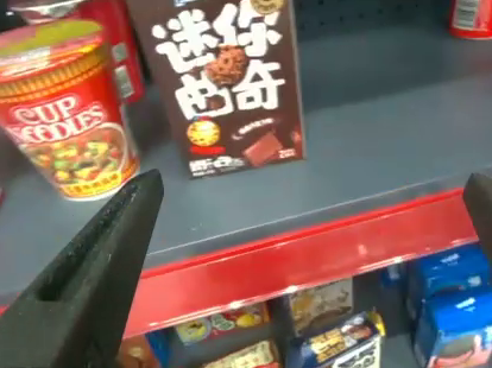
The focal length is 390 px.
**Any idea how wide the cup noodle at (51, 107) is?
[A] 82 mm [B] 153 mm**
[A]

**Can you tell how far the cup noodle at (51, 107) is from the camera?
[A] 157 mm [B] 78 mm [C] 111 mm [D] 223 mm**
[D]

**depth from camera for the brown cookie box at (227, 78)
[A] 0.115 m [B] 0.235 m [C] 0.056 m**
[B]

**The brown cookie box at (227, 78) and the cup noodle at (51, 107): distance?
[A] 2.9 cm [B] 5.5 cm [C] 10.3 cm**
[C]

